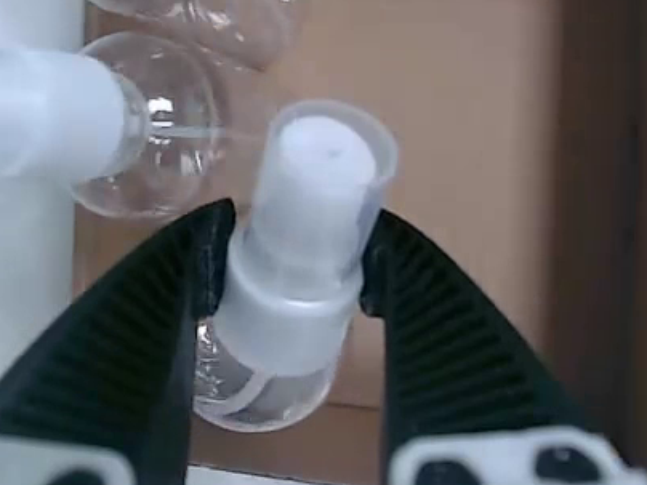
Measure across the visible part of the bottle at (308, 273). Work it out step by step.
Real size ≈ 2.4 cm
Endpoints: (229, 248), (359, 289)
Size in the image = √((359 - 229)² + (289 - 248)²) = 136 px
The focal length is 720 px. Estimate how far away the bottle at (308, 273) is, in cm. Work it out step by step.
Distance = focal length · real size / size in the image = 720 · 2.4 / 136 = 12.7 cm
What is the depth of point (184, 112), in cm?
14.7
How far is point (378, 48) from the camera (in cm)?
23.4
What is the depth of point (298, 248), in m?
0.122
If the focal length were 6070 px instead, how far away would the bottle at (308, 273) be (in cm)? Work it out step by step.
Distance = focal length · real size / size in the image = 6070 · 2.4 / 136 = 107.1 cm
